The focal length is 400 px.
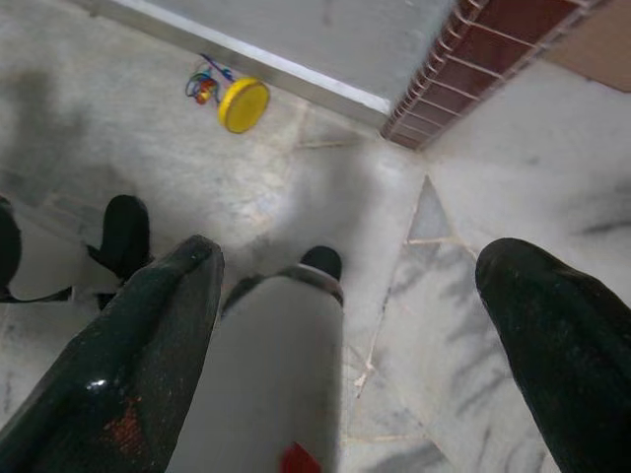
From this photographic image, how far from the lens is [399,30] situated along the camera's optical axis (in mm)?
350

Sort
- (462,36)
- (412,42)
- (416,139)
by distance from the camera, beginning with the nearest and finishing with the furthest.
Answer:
(462,36)
(412,42)
(416,139)

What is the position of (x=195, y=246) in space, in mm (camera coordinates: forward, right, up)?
(91, -27, -3)

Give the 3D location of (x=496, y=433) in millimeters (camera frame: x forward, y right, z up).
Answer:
(628, 286, -316)

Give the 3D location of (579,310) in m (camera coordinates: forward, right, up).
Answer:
(0.067, 0.045, -0.013)

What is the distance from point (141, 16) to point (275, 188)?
0.307 metres

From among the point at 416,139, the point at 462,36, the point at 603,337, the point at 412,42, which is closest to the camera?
the point at 603,337

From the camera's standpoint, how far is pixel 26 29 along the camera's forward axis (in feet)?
2.105

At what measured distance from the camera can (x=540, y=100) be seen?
599 millimetres

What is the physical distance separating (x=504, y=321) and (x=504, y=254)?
15 mm

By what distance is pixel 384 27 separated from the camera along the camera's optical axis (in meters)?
0.356

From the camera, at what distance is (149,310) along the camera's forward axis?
6.5cm

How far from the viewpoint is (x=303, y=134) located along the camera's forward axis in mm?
628

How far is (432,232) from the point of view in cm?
62.5

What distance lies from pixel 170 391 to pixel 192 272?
0.022m

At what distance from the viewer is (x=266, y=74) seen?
0.580 metres

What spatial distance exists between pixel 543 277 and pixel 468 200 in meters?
0.582

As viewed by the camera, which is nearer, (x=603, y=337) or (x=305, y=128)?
(x=603, y=337)

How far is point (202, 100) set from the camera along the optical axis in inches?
24.56

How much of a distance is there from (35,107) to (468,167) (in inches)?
27.39

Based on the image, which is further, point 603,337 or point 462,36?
point 462,36

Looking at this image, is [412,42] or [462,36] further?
[412,42]

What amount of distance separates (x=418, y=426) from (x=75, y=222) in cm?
64.0
